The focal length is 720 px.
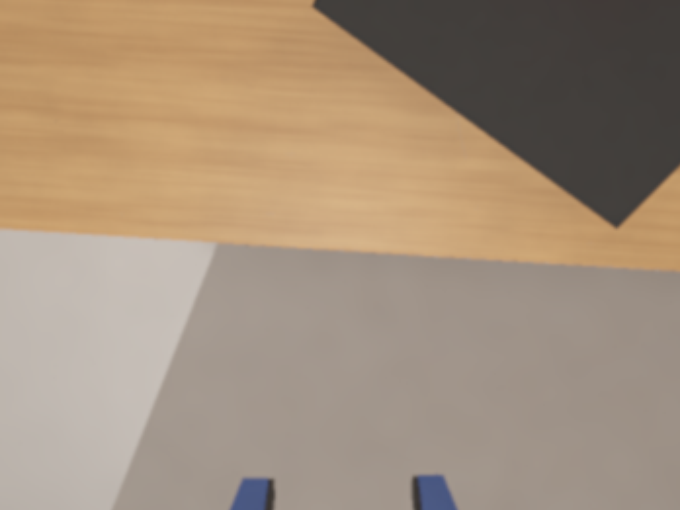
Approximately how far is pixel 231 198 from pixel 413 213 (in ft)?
0.28

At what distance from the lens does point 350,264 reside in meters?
1.03

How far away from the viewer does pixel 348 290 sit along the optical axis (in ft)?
3.19

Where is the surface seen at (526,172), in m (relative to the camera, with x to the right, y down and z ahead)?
(0.087, -0.038, 0.330)

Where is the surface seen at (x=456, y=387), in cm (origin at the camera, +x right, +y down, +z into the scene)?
(13.1, 14.8, 81.1)

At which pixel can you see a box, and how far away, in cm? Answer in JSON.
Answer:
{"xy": [659, 22], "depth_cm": 25.5}

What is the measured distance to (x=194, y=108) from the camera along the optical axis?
0.32 meters

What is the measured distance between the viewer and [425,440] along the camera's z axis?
0.74 meters

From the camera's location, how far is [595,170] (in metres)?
0.29

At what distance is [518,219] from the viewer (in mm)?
342

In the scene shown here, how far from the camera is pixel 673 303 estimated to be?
0.98 meters

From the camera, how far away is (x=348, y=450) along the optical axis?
2.376 feet
